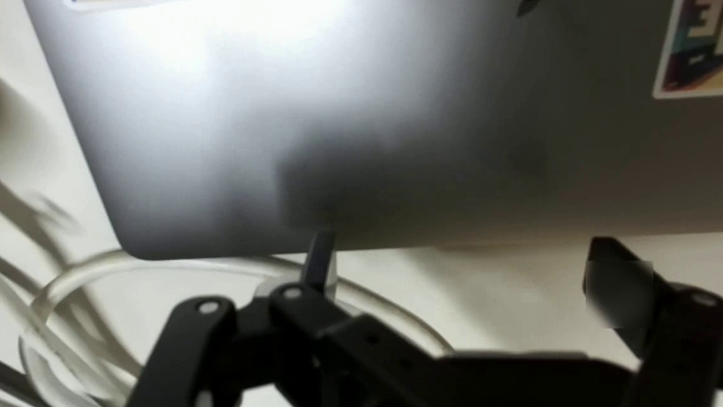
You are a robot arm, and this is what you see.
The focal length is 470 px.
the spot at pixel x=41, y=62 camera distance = 17.2 cm
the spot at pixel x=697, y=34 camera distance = 15.2 cm
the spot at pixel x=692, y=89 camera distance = 16.1 cm
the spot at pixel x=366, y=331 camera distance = 9.4 cm
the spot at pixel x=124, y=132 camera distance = 17.8 cm
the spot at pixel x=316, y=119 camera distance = 17.2 cm
